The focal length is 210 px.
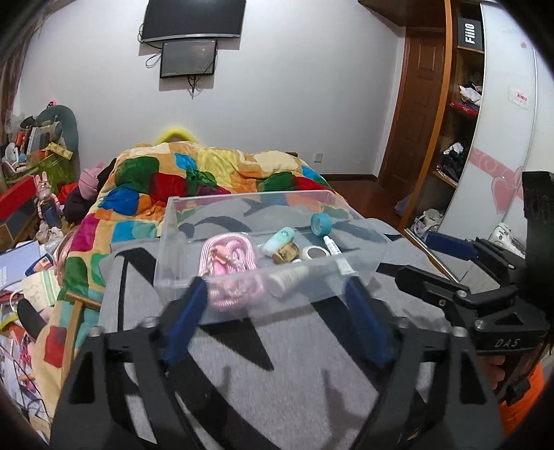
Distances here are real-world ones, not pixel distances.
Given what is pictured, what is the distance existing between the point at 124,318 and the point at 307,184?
27.62 inches

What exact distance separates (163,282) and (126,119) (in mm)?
1683

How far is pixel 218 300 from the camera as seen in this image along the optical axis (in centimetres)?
17.9

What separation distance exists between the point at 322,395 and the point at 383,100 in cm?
260.1

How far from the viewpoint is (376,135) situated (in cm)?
215.0

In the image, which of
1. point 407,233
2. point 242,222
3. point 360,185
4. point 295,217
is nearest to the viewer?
point 242,222

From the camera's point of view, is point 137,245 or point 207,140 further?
point 207,140

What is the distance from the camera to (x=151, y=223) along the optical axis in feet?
1.730

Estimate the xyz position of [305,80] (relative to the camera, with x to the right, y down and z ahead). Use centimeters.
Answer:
(24.6, -124.0, 152.1)

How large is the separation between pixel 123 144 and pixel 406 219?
2251 millimetres

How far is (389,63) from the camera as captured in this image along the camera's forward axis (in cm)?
160.5

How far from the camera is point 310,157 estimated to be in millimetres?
2023

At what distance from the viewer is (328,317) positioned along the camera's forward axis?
222mm

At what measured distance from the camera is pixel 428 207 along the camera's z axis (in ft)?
4.581

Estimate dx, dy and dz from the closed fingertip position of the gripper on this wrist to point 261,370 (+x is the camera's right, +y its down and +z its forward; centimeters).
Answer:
(-1.4, 10.0, 3.2)

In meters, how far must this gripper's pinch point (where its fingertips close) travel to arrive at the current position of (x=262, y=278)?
0.054

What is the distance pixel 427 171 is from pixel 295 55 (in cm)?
137.0

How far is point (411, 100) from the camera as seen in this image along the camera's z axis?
64.25 inches

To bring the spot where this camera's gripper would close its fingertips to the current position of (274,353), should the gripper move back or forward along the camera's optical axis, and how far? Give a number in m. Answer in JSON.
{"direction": "forward", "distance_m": 0.049}

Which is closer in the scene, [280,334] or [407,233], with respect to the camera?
[280,334]

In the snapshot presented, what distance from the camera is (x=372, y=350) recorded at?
67 mm

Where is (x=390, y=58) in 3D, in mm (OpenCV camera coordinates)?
(1271, -1851, 1571)

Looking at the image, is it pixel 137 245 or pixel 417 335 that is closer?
pixel 417 335

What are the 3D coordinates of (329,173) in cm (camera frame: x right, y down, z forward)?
(56.7, -54.9, 222.8)

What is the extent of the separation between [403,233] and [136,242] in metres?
1.627

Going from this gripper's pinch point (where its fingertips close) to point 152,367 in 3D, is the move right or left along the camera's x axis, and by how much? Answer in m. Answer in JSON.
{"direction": "left", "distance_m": 0.041}

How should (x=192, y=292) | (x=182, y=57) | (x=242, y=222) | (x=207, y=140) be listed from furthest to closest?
(x=207, y=140) > (x=182, y=57) > (x=242, y=222) > (x=192, y=292)
